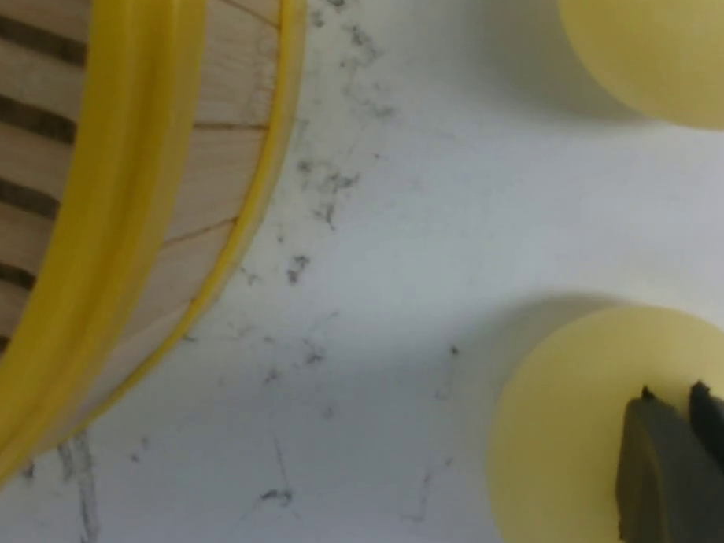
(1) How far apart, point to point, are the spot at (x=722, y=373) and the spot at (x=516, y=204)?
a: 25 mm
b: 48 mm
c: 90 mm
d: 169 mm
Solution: b
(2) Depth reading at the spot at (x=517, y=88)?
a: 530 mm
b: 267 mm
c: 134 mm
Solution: c
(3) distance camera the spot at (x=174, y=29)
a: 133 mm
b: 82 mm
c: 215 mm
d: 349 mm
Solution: b
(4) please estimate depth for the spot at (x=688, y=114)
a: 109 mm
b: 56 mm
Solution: a
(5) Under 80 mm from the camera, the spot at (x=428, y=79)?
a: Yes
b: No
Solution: b
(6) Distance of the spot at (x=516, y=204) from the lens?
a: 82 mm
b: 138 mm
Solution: b
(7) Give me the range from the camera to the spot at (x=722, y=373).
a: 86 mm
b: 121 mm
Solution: b
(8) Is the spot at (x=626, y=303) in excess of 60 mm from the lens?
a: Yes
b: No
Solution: a
